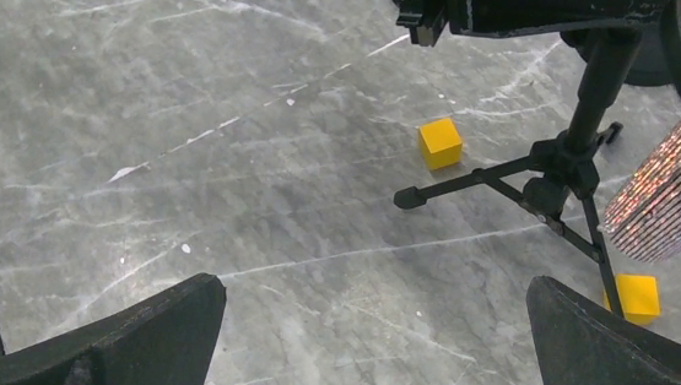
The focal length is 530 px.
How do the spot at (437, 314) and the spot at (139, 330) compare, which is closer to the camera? spot at (139, 330)
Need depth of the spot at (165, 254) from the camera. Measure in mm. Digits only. 391
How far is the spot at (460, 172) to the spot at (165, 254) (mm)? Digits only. 223
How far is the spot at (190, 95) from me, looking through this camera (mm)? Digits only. 458
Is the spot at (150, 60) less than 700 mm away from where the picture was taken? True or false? true
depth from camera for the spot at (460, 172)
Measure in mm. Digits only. 393
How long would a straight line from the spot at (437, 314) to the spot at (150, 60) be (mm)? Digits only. 328
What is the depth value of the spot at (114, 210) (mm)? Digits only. 414
